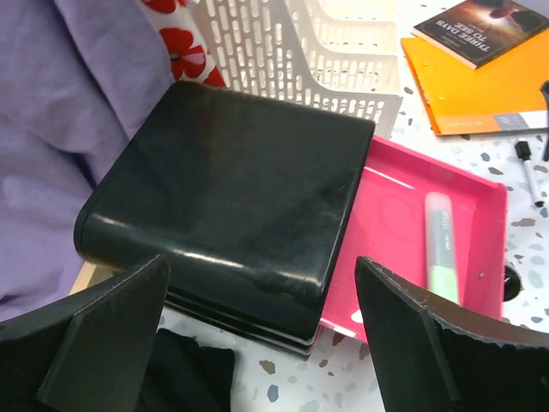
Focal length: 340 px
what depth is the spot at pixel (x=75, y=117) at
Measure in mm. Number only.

277

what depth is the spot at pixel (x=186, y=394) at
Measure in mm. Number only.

292

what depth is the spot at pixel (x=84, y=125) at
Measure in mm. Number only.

286

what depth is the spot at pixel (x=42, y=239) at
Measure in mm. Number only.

381

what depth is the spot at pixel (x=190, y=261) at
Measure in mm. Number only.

228

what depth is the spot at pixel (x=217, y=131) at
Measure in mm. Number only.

280

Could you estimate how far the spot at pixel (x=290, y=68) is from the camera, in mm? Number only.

415

